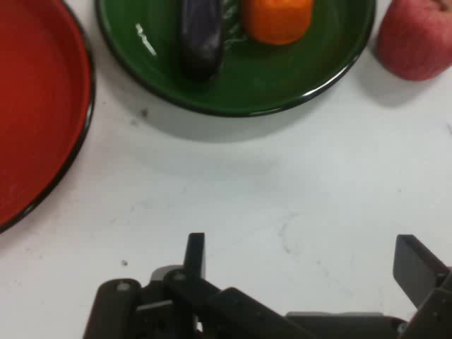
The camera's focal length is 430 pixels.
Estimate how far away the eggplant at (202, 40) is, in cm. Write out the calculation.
True size: about 3.2 cm
Opposite edges: (180, 40), (224, 40)
Size in the image = 224 - 180 = 44 px
Depth = focal length * true size / size in the image = 430 * 3.2 / 44 = 31.3 cm
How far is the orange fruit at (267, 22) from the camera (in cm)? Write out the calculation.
True size: about 5.3 cm
Opposite edges: (243, 22), (310, 22)
Size in the image = 310 - 243 = 67 px
Depth = focal length * true size / size in the image = 430 * 5.3 / 67 = 34.0 cm
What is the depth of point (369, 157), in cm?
33.1
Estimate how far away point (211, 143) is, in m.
0.34
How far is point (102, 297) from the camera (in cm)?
11.6
